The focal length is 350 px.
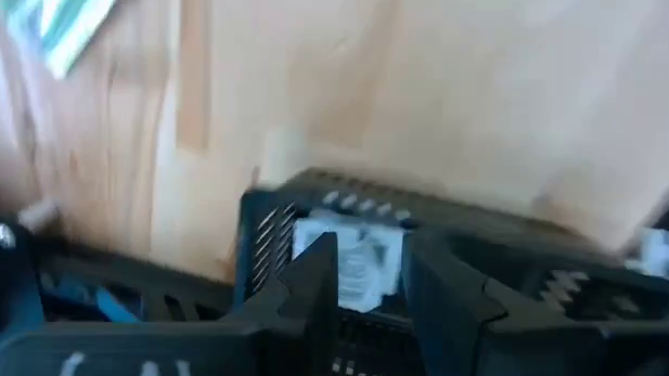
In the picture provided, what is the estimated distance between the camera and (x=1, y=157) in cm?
19.6

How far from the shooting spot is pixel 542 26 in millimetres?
132

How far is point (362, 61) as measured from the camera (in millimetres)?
147

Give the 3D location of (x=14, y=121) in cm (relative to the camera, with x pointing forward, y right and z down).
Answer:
(18.4, -16.6, -3.4)

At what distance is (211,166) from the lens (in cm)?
18.1

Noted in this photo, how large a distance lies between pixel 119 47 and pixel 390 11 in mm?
120

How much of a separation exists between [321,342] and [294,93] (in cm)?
11.1

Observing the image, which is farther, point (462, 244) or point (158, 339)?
point (462, 244)

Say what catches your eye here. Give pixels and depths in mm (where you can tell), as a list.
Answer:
- black basket (272, 227): 136 mm
- white packet (364, 253)

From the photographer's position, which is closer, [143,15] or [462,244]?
[462,244]

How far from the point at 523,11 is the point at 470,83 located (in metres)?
0.031

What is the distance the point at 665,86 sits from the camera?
13.6cm

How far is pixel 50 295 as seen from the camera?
211mm

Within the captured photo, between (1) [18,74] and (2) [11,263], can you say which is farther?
(2) [11,263]

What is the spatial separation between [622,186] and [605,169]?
13 mm

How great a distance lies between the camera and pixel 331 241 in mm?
97

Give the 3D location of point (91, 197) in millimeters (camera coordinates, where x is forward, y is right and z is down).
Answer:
(201, -138, 6)

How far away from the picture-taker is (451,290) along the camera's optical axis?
0.069 meters
